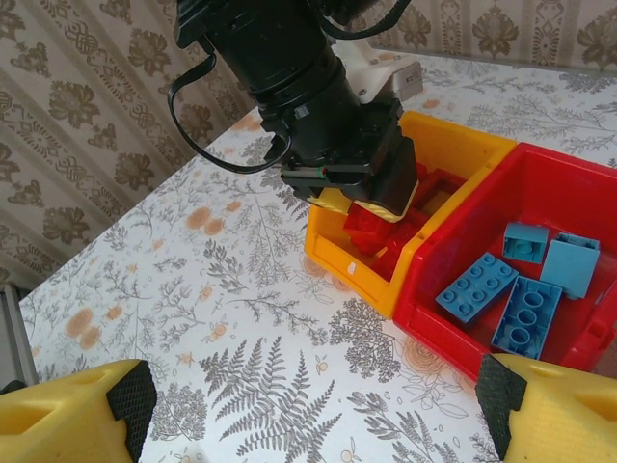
- Give the lateral move that would center the gripper on the red container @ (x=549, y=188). Answer in mm. Leave out the unit. Use signs: + is right.
= 200
- Would moving the gripper 100mm in its pointing direction leave it still before the red container? Return a boolean.
= true
